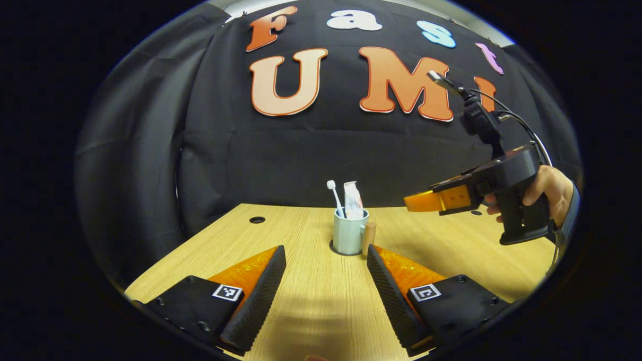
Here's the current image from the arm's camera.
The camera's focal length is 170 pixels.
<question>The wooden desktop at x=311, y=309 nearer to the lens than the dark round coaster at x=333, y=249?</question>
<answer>yes</answer>
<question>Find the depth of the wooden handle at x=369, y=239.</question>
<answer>32.3 cm</answer>
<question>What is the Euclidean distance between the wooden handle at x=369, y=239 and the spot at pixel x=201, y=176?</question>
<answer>66.4 cm</answer>
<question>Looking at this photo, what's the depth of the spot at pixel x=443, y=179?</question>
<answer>59.4 cm</answer>
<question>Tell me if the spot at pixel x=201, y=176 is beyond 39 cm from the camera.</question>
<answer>yes</answer>
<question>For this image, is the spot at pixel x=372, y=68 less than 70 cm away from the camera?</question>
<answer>yes</answer>
